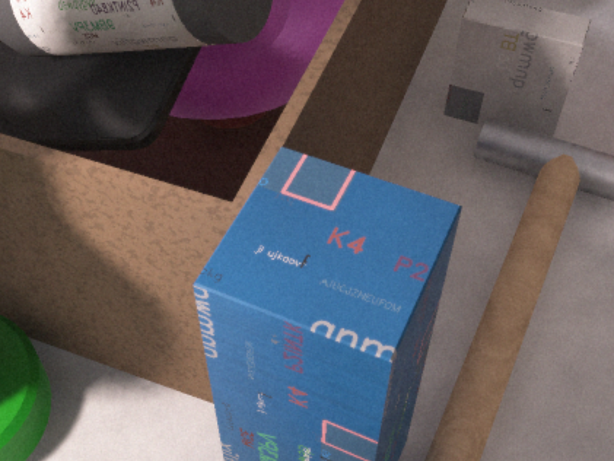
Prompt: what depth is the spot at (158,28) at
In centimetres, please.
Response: 38.2 cm

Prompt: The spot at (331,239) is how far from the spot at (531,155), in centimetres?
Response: 29.5 cm

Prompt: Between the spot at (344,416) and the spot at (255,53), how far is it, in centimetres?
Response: 28.7 cm

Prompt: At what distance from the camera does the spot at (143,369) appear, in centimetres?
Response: 46.2 cm

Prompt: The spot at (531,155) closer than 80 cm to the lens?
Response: yep

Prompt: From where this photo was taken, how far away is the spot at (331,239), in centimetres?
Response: 28.9 cm

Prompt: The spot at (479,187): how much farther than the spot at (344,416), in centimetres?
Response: 25.8 cm

